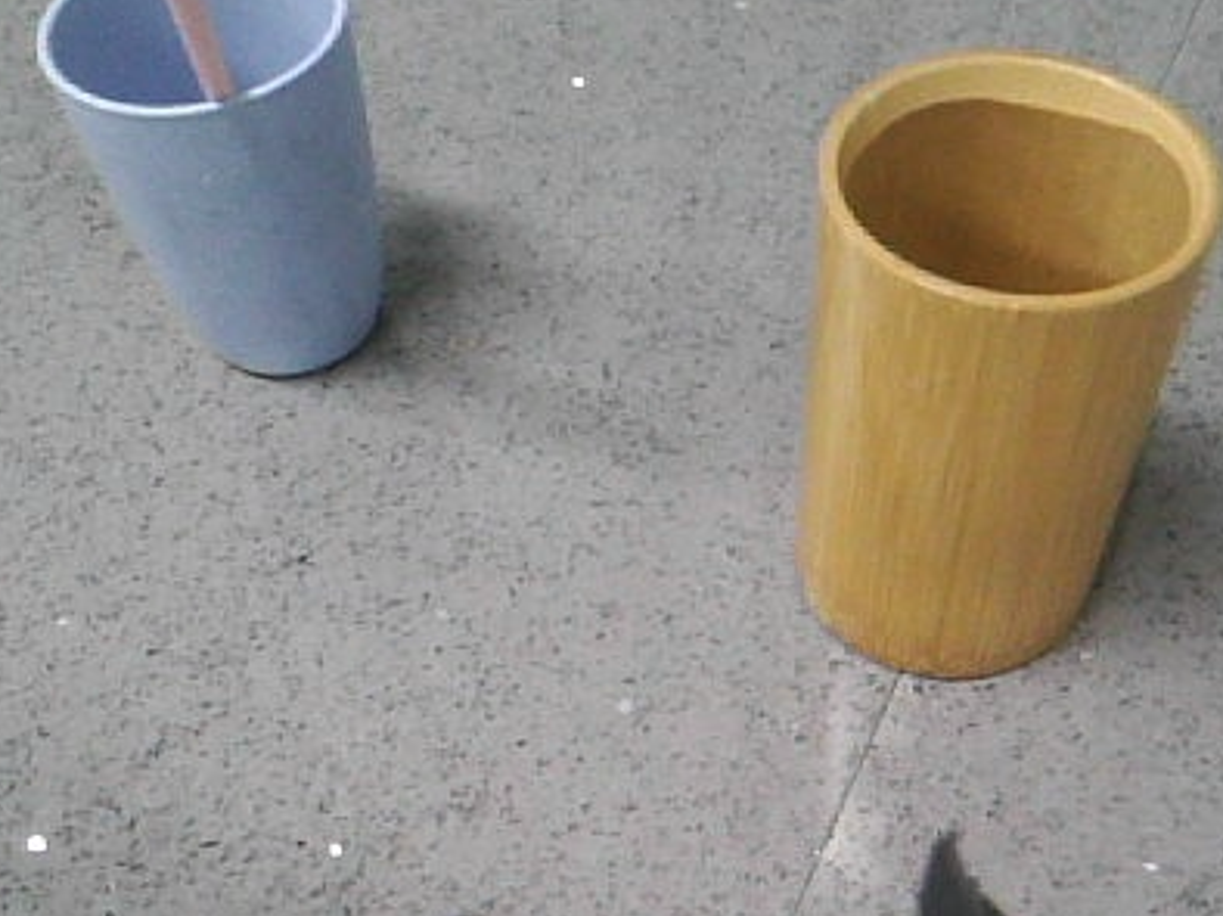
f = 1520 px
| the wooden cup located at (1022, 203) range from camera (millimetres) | 357 |
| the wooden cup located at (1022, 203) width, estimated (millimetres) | 76 |
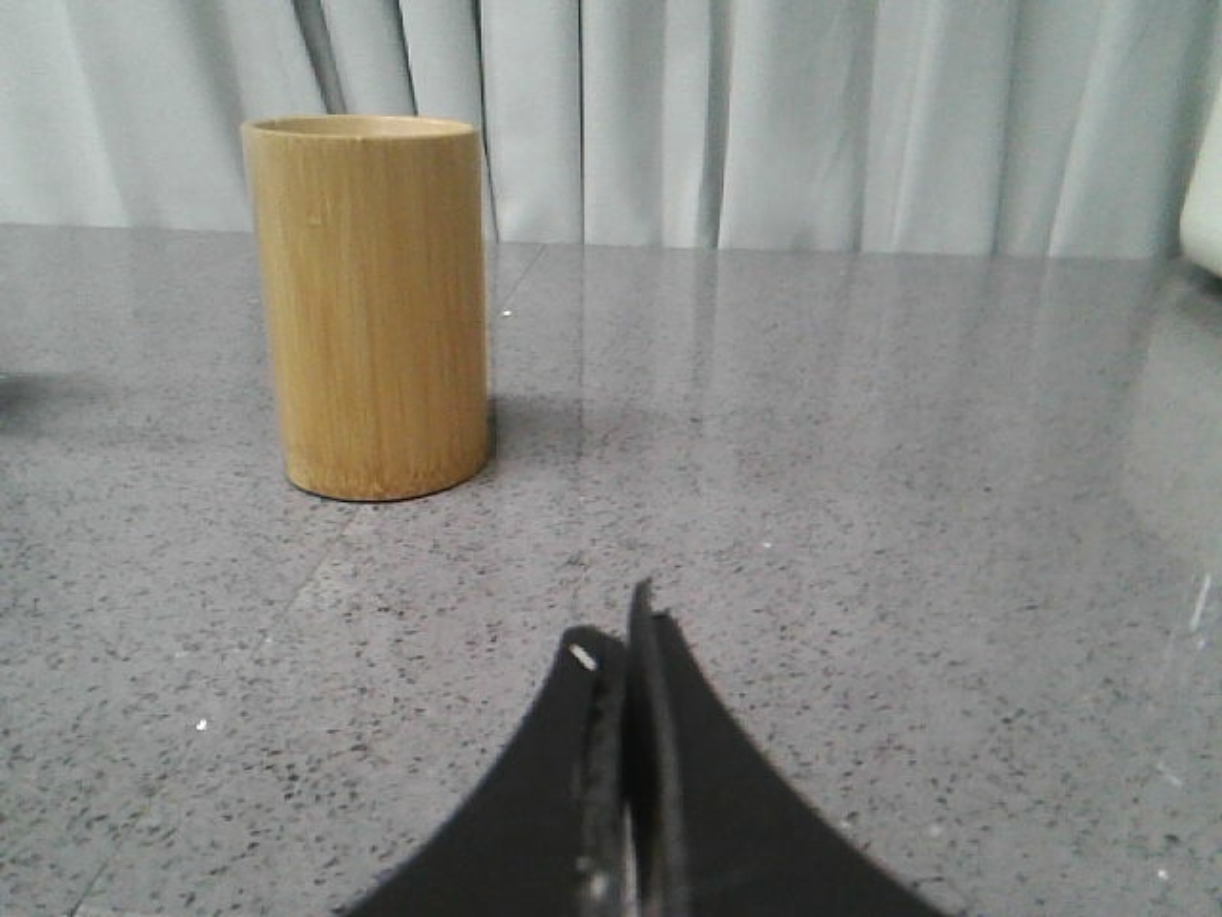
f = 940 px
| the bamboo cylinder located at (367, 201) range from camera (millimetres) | 308 |
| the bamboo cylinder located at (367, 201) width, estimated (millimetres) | 78 |
